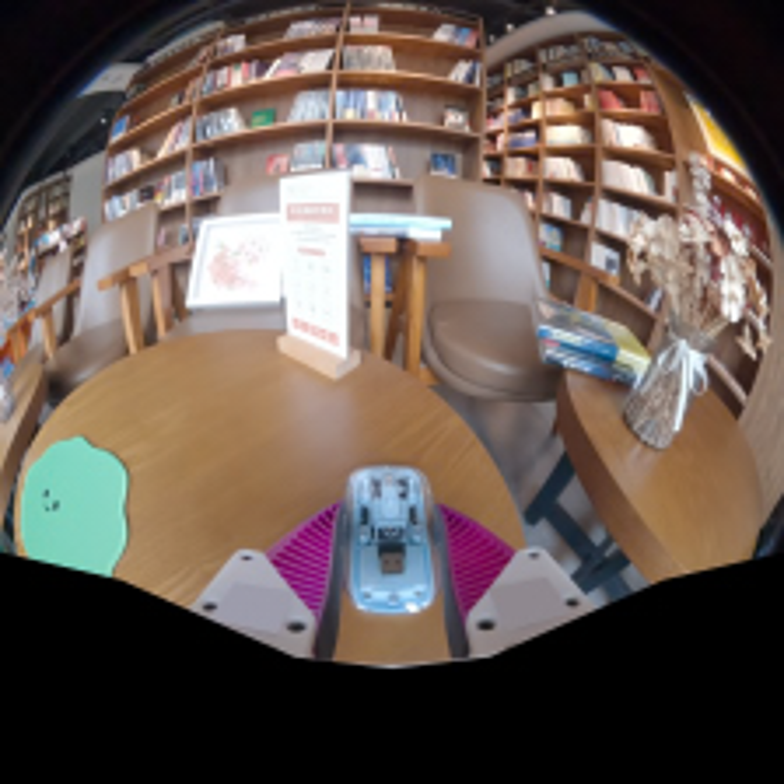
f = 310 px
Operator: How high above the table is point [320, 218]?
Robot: 0.169 m
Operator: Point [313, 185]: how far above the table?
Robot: 0.206 m
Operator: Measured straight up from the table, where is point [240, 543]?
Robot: 0.000 m
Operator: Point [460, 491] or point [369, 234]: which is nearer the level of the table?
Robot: point [460, 491]
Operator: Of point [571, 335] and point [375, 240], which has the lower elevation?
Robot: point [571, 335]
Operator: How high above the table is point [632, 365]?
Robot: 0.031 m
